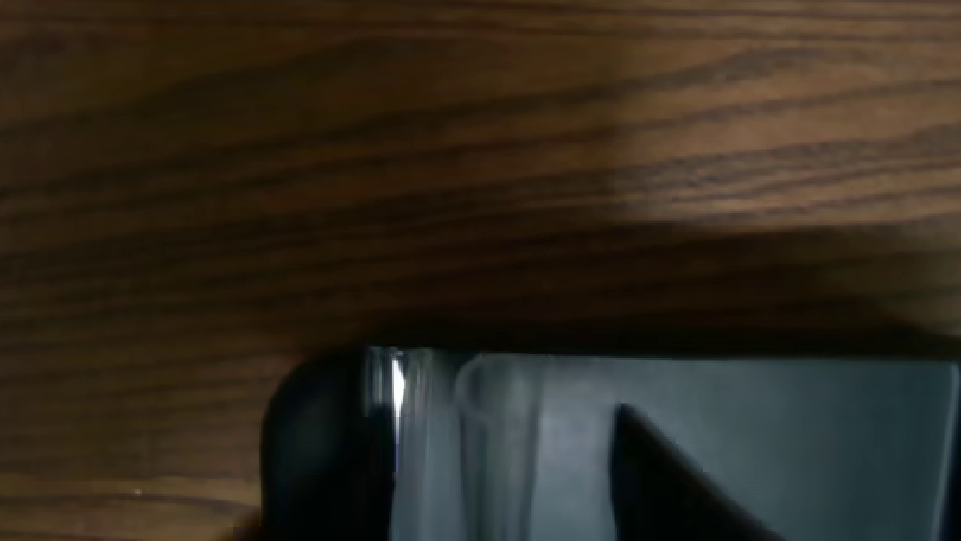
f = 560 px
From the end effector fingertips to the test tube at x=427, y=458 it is 2.5 in.
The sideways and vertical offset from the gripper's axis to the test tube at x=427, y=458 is 0.8 in to the left and 1.9 in down.
